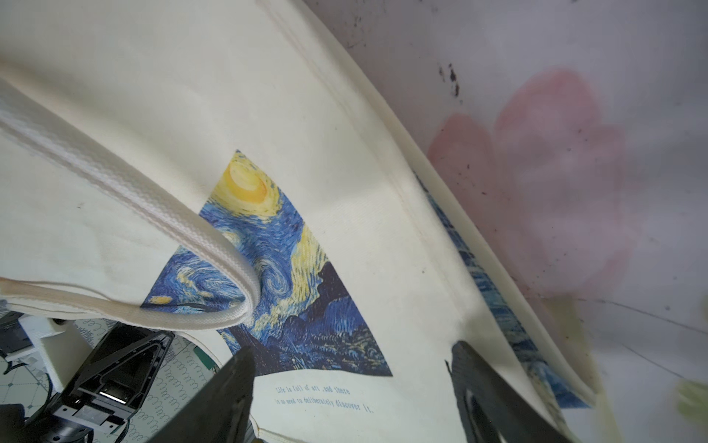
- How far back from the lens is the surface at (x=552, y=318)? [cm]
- 13.0 cm
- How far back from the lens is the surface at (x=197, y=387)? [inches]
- 28.9 in
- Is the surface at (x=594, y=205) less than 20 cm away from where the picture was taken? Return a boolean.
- true
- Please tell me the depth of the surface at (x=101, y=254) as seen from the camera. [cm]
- 19.3 cm
